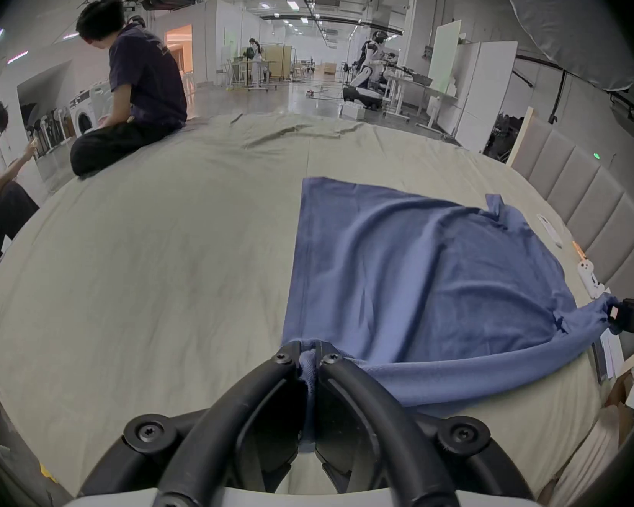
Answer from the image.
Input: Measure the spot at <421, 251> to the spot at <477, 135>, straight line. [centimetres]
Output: 305.0 cm
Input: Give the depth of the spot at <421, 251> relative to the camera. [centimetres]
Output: 31.0 cm
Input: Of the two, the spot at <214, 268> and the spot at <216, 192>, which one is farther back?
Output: the spot at <216, 192>
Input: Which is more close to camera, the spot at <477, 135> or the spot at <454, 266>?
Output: the spot at <454, 266>
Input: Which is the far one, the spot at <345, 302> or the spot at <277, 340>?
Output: the spot at <345, 302>
